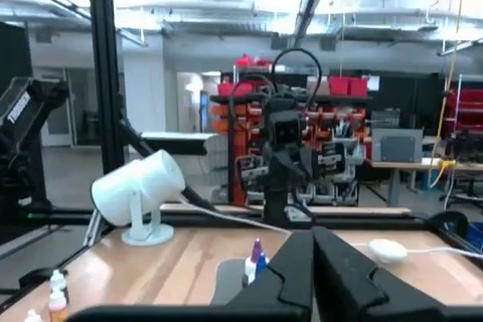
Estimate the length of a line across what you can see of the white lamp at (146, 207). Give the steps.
Real size ≈ 16.9 cm
Endpoints: (125, 164), (164, 241)
Size in pixels = sqrt((164 - 125)^2 + (241 - 164)^2) = 86 px
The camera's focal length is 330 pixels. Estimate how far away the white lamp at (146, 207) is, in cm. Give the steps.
Depth = focal length * real size / size in pixels = 330 * 16.9 / 86 = 64.8 cm
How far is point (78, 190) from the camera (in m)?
3.246
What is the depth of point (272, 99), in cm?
57.7
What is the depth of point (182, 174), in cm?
69.8
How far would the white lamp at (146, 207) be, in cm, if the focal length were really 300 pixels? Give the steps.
Depth = focal length * real size / size in pixels = 300 * 16.9 / 86 = 59.0 cm
